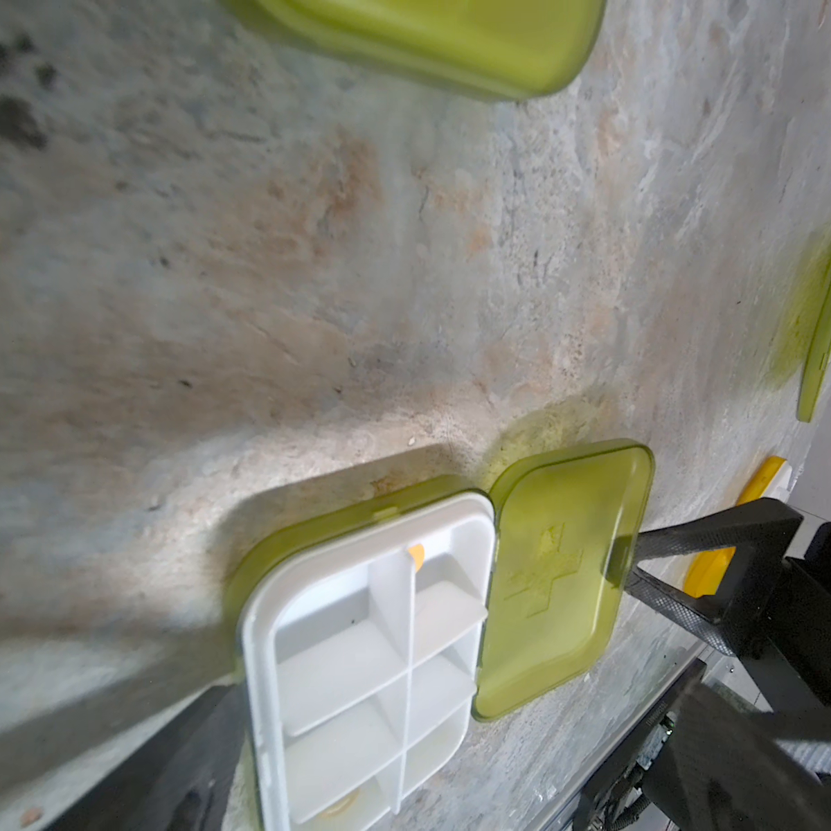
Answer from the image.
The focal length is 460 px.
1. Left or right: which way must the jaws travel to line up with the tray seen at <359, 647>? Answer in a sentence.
To bring the tool in line with the tray seen at <359, 647>, nudge it left.
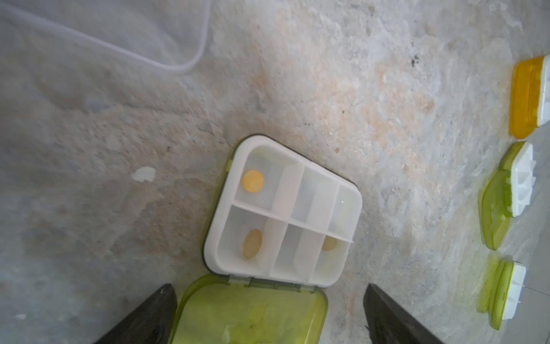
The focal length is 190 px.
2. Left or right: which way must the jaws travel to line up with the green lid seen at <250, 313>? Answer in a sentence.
To bring the tool in line with the green lid seen at <250, 313>, nudge it left.
